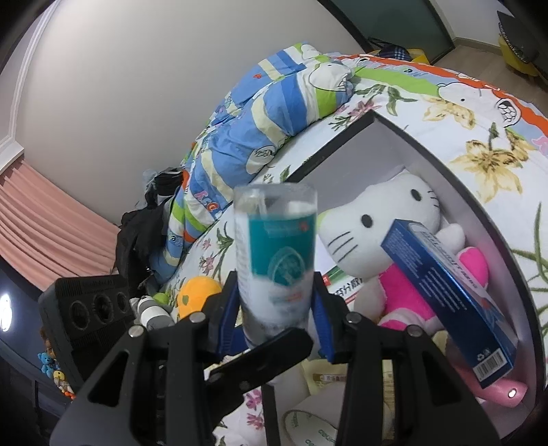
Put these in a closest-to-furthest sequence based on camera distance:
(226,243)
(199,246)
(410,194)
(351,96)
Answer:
(410,194)
(351,96)
(226,243)
(199,246)

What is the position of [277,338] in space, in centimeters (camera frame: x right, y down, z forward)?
(0.1, 5.3, 8.6)

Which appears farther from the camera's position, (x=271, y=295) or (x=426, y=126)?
(x=426, y=126)

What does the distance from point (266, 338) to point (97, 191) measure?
71.89 inches

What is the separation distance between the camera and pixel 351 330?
0.071 meters

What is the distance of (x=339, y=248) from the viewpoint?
19.2cm

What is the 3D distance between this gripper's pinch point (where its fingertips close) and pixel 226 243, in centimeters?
48.0

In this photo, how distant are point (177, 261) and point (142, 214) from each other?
0.905ft

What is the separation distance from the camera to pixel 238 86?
0.901 m

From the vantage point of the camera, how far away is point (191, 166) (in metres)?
0.809

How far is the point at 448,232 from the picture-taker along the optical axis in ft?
0.462

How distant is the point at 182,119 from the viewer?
1040mm

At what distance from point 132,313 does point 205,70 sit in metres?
1.195

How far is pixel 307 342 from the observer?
8.8cm

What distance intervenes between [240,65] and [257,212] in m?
1.182

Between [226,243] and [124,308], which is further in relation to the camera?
[226,243]

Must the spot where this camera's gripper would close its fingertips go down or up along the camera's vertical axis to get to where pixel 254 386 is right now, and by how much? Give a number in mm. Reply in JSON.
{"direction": "down", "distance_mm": 38}

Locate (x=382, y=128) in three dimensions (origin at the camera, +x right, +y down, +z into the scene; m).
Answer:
(0.121, -0.107, 0.198)

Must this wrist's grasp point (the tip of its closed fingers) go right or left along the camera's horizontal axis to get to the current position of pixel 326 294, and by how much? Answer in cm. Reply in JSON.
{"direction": "right", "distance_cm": 2.4}

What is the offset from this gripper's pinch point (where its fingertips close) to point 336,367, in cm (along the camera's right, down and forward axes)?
(5.0, 8.4, 1.2)

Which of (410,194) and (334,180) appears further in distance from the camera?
(334,180)

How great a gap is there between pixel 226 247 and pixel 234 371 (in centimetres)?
51.2

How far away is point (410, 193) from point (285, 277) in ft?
0.522

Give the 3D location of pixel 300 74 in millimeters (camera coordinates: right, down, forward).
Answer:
(68, -395, 458)

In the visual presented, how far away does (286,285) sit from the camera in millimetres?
88

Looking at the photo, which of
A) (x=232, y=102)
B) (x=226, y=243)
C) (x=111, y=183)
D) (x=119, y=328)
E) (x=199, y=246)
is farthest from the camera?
(x=111, y=183)

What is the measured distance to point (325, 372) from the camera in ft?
0.485
